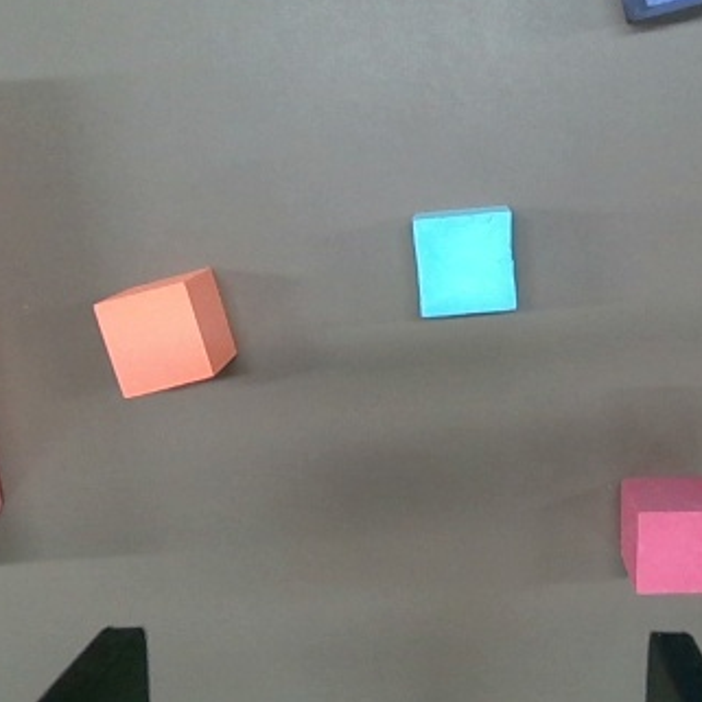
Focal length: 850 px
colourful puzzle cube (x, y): Not visible
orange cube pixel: [167, 333]
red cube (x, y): [672, 534]
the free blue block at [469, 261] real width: 0.059m
